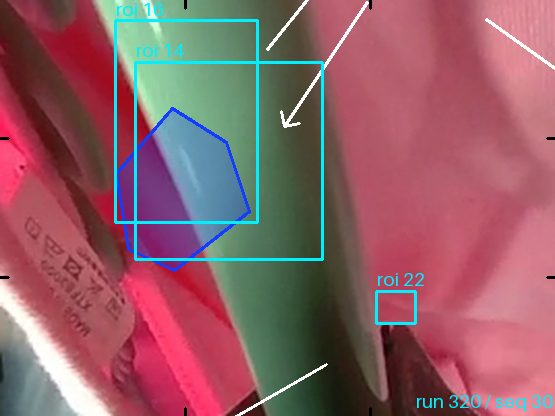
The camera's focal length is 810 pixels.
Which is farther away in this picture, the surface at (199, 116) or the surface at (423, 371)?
surface at (423, 371)
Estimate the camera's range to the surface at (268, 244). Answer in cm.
7.1
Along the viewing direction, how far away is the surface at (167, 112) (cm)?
6.5
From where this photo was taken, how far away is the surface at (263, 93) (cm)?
6.4
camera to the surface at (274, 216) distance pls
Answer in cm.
6.9
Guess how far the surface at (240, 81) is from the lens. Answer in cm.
6.3
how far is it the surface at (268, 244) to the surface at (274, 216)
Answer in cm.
0.3
